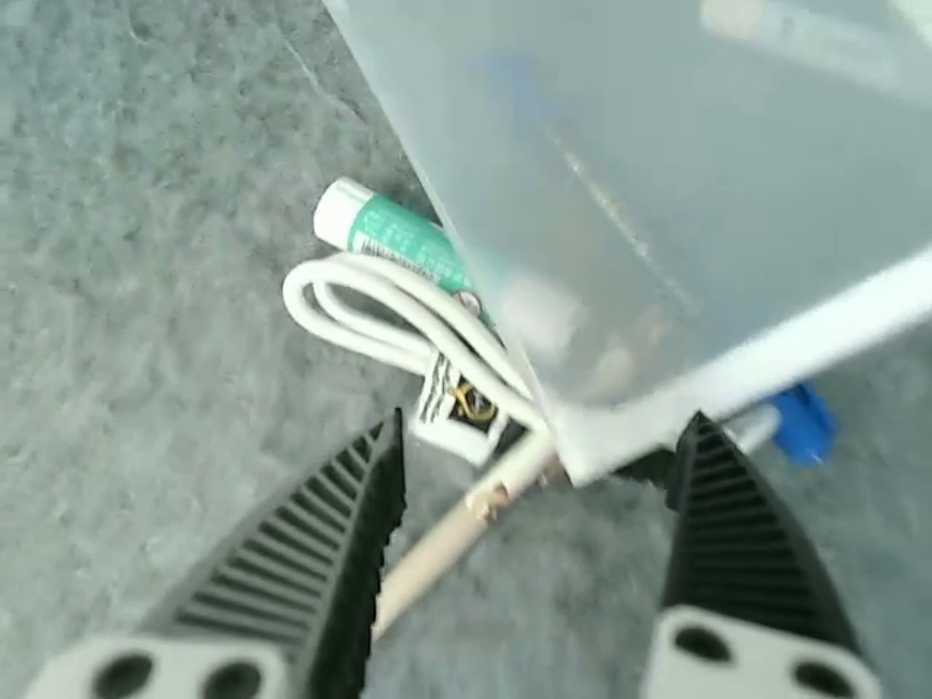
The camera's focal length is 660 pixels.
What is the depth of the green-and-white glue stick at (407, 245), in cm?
19.4
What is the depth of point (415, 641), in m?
0.204
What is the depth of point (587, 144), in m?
0.193
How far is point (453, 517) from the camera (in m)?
0.198
